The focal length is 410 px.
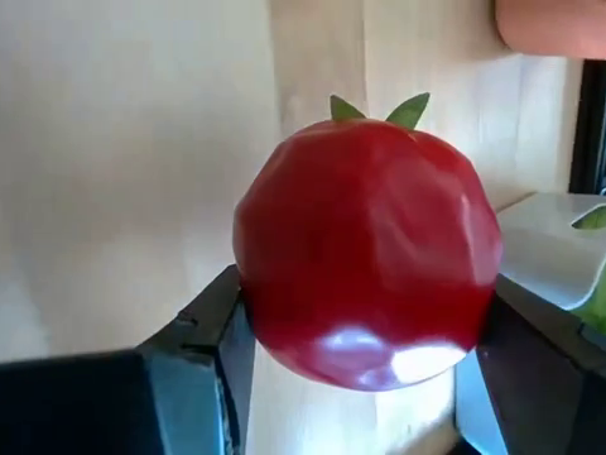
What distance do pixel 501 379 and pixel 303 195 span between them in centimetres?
5.4

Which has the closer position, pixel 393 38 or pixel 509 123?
pixel 393 38

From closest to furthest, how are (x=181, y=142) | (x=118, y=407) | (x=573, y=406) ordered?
(x=118, y=407) → (x=573, y=406) → (x=181, y=142)

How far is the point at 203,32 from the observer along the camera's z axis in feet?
0.468

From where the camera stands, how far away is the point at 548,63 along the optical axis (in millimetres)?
281

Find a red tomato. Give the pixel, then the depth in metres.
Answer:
(366, 254), 0.074 metres

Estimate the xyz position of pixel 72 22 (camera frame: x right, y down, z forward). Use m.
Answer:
(-0.066, -0.059, 0.122)

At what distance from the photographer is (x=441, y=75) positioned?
0.218m

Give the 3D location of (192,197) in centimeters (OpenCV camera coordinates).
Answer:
(-4.0, -1.1, 15.1)

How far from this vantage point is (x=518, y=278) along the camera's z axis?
218mm

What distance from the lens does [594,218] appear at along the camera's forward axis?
9.39 inches

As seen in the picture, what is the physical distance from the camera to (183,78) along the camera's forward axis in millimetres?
142

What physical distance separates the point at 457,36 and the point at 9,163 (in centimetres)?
21.4

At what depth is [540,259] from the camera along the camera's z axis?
213 millimetres

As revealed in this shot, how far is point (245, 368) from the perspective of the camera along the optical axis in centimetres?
6.6

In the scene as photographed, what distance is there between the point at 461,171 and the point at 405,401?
21.3 cm

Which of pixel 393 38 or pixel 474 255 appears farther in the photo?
pixel 393 38

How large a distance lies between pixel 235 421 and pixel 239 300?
0.091 feet
